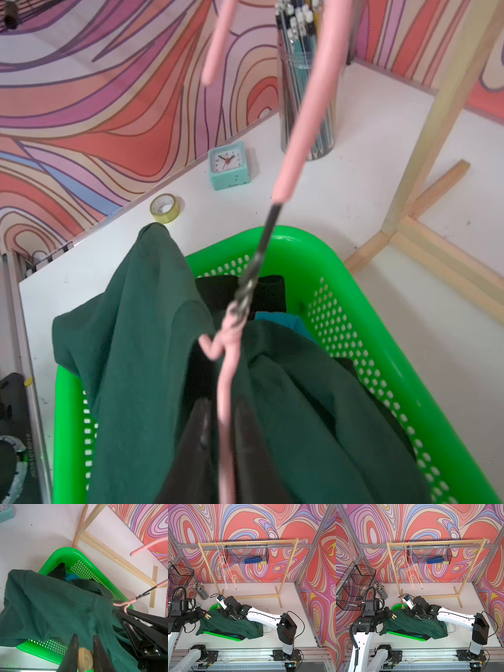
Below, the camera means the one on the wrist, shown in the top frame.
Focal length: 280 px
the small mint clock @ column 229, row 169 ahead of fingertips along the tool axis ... 0.373 meters
